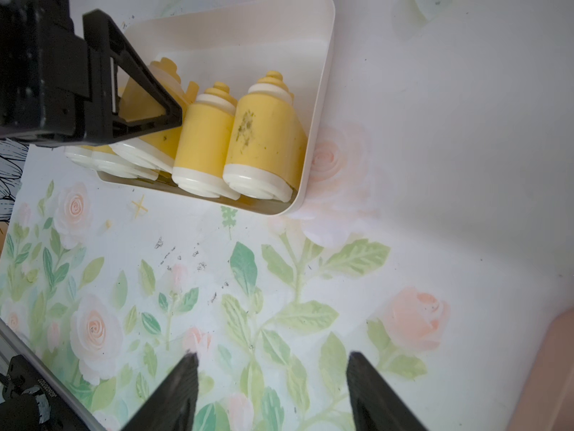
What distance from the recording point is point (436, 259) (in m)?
0.200

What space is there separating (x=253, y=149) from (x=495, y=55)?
0.203m

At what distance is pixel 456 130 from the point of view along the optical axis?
0.677 ft

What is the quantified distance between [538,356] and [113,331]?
1.406ft

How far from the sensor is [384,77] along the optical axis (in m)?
0.229

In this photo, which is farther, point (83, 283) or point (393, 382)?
point (83, 283)

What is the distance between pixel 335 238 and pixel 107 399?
0.356 meters

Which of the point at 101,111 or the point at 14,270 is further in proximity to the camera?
the point at 14,270

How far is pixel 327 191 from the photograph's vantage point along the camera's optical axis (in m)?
0.233

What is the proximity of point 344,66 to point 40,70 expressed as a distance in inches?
8.94

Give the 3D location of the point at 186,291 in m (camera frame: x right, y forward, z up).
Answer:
(-0.118, 0.273, -0.084)

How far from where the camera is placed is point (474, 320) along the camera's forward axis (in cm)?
18.8

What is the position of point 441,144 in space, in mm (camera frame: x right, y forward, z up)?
(126, 209, 54)

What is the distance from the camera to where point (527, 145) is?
0.191m

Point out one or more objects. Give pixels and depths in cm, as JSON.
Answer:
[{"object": "desk", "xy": [456, 149], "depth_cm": 20.5}]

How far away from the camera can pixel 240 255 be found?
0.255 m

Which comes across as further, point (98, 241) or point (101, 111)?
point (98, 241)

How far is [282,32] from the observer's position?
265 mm
